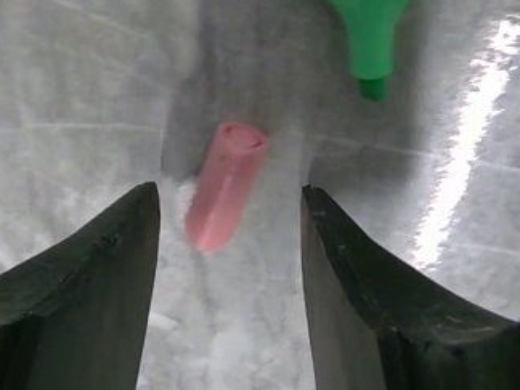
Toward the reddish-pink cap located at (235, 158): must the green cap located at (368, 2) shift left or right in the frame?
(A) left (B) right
(A) left
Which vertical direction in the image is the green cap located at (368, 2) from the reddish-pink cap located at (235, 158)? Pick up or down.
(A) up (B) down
(A) up
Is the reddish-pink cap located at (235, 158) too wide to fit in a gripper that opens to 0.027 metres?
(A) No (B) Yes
(A) No
